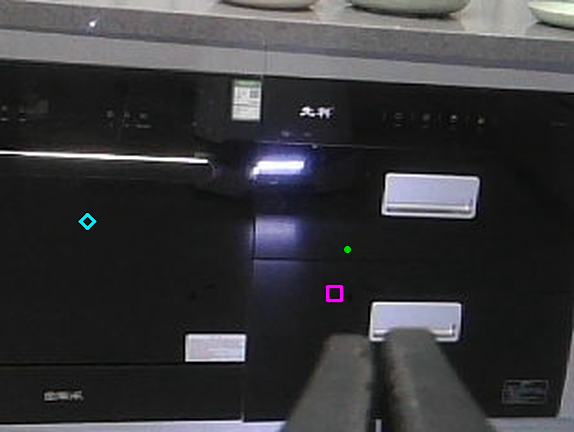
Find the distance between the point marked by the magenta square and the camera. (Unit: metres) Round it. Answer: 1.6 meters
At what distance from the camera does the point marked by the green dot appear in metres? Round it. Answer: 1.6 meters
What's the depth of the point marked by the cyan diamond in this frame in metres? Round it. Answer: 1.5 meters
